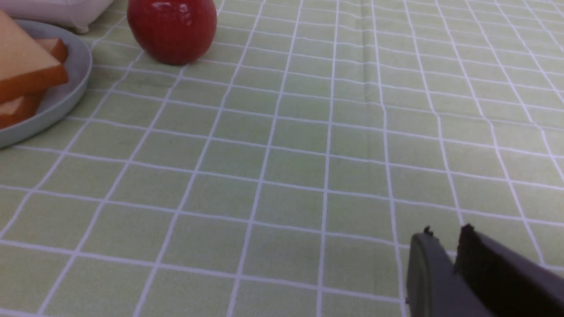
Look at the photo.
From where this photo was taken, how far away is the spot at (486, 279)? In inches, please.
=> 3.7 inches
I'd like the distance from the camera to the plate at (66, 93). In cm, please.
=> 32.9 centimetres
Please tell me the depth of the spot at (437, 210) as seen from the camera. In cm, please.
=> 28.0 centimetres
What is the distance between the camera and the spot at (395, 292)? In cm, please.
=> 23.2 centimetres
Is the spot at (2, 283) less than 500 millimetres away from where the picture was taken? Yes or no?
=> Yes
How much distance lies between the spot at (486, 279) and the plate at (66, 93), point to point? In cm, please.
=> 34.0 centimetres
